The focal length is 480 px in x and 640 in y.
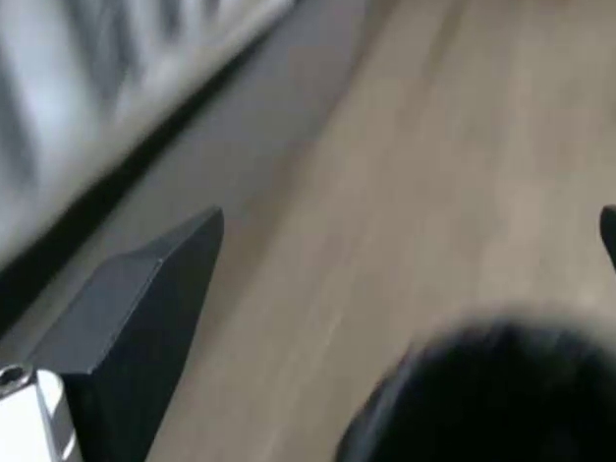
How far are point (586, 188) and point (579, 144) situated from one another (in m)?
0.100

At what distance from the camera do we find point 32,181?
28.4 cm

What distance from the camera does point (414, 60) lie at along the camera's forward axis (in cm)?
100.3

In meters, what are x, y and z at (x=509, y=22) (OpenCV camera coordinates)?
(0.494, -0.385, 1.118)

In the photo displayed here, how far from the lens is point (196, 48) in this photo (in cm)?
37.3

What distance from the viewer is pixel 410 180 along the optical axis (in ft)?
2.582

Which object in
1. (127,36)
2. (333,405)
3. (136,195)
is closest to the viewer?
(127,36)

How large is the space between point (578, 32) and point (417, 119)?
554 mm

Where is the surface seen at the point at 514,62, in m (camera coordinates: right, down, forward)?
(0.457, -0.280, 1.009)

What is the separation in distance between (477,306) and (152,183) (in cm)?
42.7

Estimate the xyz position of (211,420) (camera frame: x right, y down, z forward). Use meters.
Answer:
(-0.104, 0.157, 0.554)

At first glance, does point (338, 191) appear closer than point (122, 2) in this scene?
No

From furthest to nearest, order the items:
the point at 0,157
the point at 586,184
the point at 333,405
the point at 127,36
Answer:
the point at 586,184 → the point at 333,405 → the point at 127,36 → the point at 0,157

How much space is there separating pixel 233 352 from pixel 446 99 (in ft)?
1.881

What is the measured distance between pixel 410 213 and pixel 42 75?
1.837 feet

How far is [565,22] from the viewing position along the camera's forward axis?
112.8 cm

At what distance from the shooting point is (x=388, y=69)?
3.213 ft

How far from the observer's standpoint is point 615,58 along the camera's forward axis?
3.388 ft

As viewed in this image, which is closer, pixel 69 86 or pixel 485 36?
pixel 69 86

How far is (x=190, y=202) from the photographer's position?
56.8 centimetres

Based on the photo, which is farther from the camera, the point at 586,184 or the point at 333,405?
the point at 586,184

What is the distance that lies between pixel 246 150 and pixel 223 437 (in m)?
0.272

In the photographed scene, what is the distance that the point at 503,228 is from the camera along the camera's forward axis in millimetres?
722
